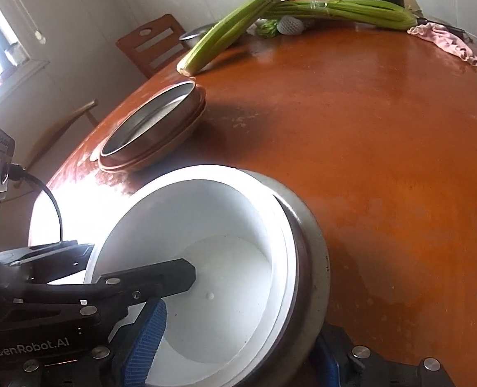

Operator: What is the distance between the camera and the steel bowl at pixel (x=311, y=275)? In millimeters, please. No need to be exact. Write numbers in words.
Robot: ninety-one millimetres
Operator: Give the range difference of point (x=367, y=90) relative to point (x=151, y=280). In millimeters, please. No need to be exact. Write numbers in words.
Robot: one hundred fifty-eight millimetres
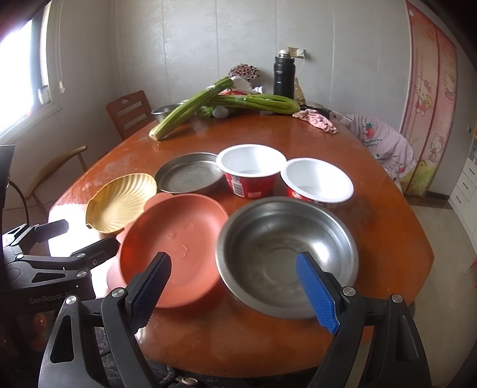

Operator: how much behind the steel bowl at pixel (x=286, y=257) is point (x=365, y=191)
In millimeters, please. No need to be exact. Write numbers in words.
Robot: ninety-seven millimetres
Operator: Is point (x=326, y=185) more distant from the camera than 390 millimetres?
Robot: no
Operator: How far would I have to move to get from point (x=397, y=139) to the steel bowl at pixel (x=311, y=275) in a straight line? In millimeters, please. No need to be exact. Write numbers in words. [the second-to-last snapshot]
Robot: one hundred eighty-seven millimetres
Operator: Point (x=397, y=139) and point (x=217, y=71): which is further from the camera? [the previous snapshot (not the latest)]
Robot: point (x=217, y=71)
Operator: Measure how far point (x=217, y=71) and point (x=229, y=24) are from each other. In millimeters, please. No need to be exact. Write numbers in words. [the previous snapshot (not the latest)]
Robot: one hundred twenty-two millimetres
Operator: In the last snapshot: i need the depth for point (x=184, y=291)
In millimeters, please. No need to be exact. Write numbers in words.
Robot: one hundred seventy-three millimetres
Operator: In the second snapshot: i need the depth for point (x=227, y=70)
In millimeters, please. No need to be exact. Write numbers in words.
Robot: one thousand thirty-one millimetres
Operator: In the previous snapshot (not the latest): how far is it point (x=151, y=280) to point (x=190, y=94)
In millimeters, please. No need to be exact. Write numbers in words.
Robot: one hundred ninety-eight millimetres
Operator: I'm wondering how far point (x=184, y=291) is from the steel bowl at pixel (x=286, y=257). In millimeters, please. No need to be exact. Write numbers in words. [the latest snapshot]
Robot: one hundred twenty-four millimetres
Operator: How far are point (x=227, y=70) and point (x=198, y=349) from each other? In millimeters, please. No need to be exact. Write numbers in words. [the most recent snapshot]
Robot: one thousand three hundred ninety-three millimetres
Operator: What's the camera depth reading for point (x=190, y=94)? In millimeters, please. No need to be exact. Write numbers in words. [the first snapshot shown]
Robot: two hundred forty-eight millimetres
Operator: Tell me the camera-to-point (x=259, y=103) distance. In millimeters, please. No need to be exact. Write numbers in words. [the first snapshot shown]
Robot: three hundred nine millimetres
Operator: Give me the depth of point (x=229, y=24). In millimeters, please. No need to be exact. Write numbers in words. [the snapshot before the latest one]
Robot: four hundred forty-two millimetres
